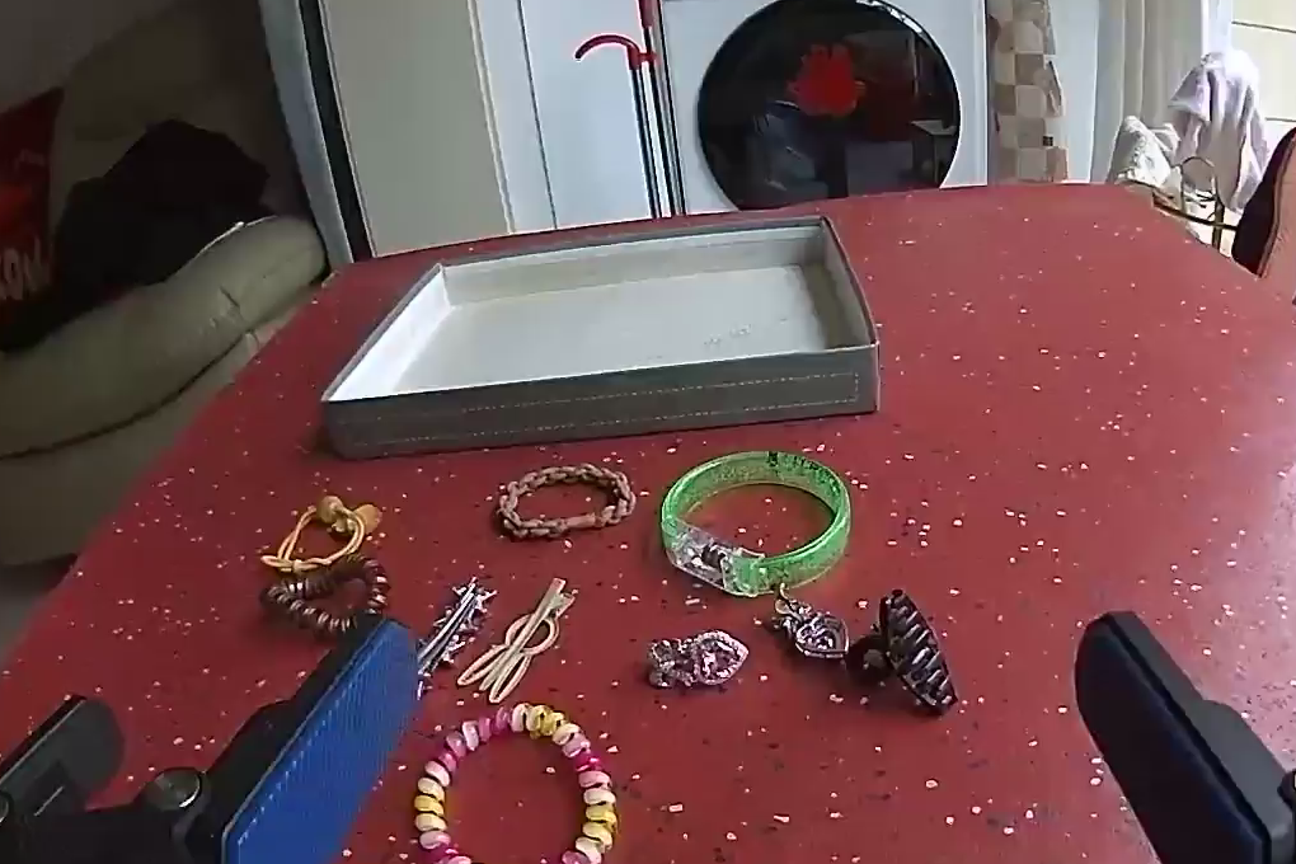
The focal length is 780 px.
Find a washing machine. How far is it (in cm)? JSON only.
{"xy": [823, 50], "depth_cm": 132.3}
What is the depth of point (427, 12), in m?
1.01
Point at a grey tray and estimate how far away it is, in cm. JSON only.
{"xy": [738, 319], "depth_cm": 47.7}
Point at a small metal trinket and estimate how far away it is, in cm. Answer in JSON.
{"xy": [710, 657], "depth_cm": 24.4}
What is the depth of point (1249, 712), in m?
0.20
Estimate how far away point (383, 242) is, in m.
1.21
